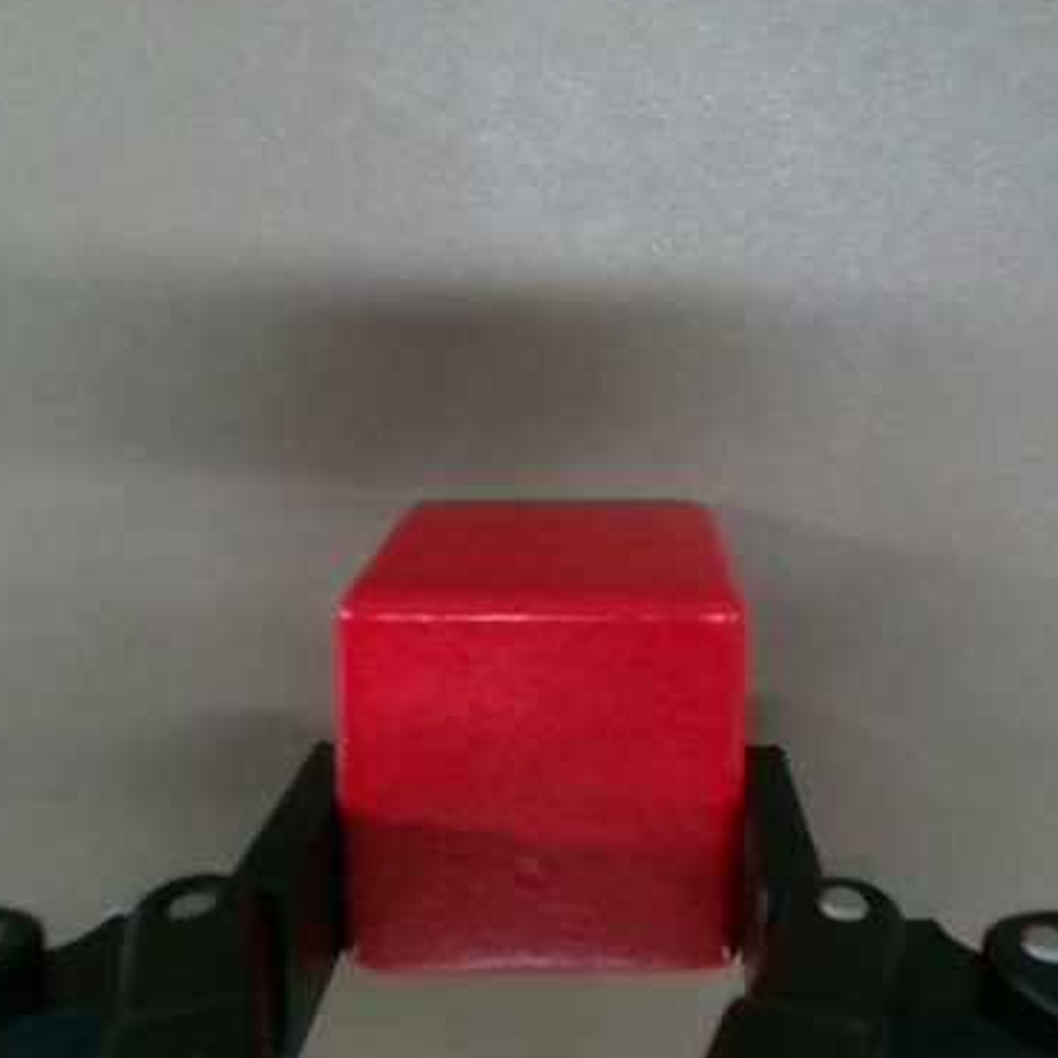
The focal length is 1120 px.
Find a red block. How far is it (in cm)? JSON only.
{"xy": [539, 651], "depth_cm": 13.6}
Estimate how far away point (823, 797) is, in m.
0.18
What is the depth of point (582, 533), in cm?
16.1
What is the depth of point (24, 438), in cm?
17.2
